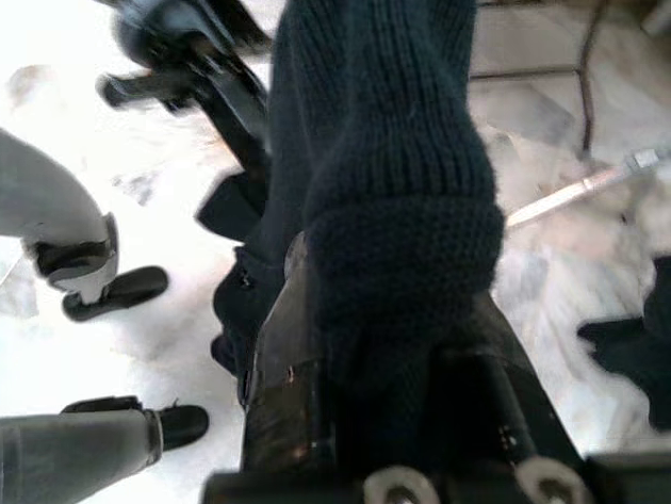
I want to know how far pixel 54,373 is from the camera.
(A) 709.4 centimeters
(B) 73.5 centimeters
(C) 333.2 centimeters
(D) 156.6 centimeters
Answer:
B
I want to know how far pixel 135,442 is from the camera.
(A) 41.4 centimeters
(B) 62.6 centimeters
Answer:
A
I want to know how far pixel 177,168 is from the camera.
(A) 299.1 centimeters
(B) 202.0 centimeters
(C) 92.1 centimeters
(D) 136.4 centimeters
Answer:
C
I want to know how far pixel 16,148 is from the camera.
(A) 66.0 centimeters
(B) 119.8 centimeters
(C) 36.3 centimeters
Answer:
C
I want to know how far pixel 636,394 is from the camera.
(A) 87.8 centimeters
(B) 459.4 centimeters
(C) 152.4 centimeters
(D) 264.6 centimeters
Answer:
A
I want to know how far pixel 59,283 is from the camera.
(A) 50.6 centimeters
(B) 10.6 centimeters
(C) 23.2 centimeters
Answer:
A
